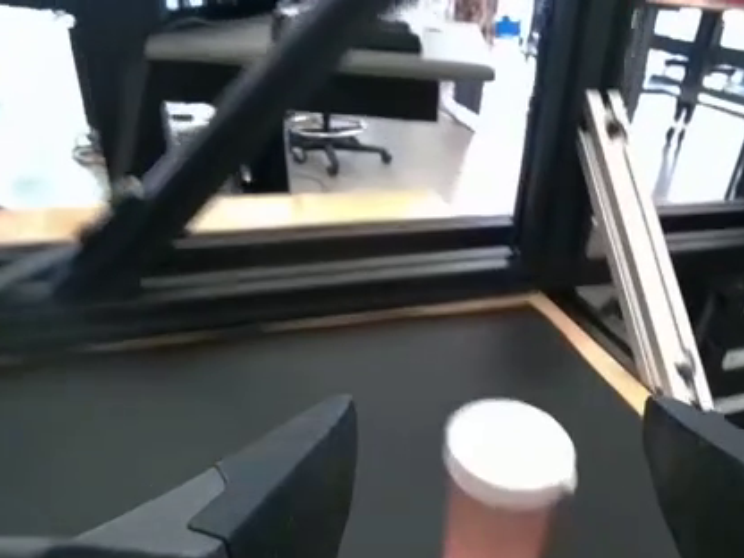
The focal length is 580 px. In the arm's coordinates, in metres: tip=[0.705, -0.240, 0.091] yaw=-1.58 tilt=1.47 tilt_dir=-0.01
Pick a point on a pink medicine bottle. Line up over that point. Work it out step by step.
Pink medicine bottle: pixel (503, 524)
Where the gripper would land: (488, 489)
Error right in the image ~ 0.004 m
Error up in the image ~ -0.001 m
Image right, in the arm's axes = (cos(yaw), sin(yaw)) = (cos(-1.58), sin(-1.58)) = (-0.009, -1.000)
Image up, in the arm's axes = (-sin(yaw), cos(yaw)) = (1.000, -0.009)
Move = error right * image right + error up * image up = 0.004 * (-0.009, -1.000) + (-0.001) * (1.000, -0.009) = (-0.001, -0.004) m
New position = tip + move = (0.705, -0.240) + (-0.001, -0.004) = (0.704, -0.244) m
Length of the move = sqrt((-0.001)**2 + (-0.004)**2) = 0.004 m
Already lined up (within 0.02 m)? 0.004 < 0.02, so yes
